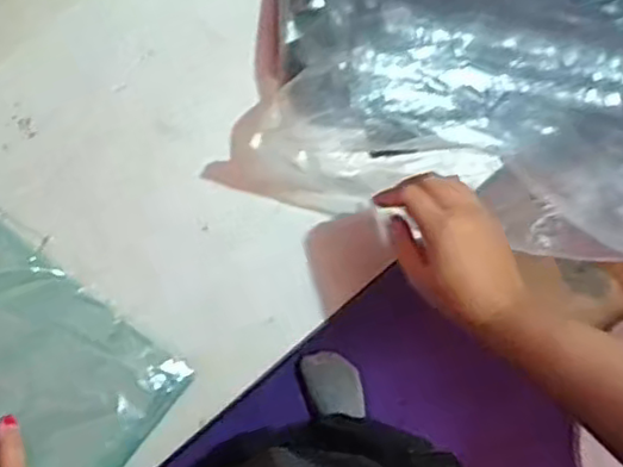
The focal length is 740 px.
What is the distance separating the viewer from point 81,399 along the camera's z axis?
0.592 metres

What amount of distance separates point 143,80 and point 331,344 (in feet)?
2.545

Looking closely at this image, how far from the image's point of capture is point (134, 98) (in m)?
0.676

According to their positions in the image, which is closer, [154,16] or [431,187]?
[431,187]

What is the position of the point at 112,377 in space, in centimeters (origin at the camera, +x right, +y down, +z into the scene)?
(-16.7, 12.1, 59.9)

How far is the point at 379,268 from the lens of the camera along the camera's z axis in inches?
27.58

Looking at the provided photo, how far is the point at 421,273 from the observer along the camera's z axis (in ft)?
1.975

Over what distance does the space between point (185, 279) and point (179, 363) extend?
0.077m

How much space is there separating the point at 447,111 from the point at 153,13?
11.04 inches

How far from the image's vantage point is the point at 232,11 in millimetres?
708

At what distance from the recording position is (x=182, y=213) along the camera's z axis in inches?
26.33

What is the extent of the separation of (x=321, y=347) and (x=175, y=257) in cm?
72.6

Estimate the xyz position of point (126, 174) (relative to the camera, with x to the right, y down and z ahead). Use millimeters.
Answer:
(-170, -54, 663)

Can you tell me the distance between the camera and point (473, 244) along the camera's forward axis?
574mm

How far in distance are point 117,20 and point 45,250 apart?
0.760 feet

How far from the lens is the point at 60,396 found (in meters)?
0.590

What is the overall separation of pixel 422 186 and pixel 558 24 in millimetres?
248

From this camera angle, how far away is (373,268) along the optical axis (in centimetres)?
70.0

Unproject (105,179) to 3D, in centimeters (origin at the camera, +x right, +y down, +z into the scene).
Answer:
(-19.0, -5.0, 65.9)

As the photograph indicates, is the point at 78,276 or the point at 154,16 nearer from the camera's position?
the point at 78,276
